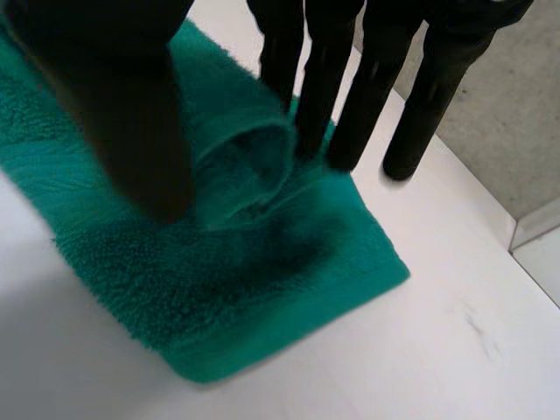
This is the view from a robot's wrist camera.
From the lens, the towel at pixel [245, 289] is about 16.8 centimeters away.
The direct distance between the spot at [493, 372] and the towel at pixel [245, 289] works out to 21.3 centimeters.
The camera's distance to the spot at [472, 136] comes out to 58.1 centimeters.
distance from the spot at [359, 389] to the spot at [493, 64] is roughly 57.0 centimeters
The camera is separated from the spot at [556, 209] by 48.1 centimeters.
